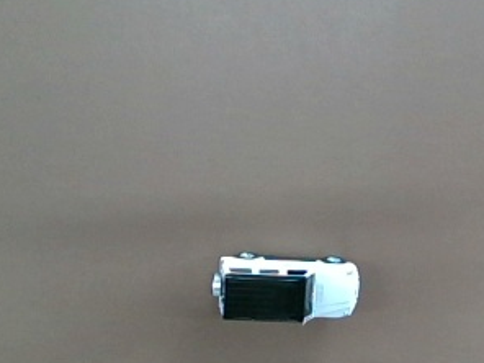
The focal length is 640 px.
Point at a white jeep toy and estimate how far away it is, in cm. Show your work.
Location: (254, 286)
Edge pixels: (213, 285), (356, 291)
Apparent size = sqrt((356 - 213)^2 + (291 - 285)^2) = 143 px
Actual size ≈ 12.8 cm
Depth = focal length * actual size / apparent size = 640 * 12.8 / 143 = 57.3 cm
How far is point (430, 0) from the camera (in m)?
0.553
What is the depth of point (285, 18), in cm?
55.2
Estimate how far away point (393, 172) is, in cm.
58.0
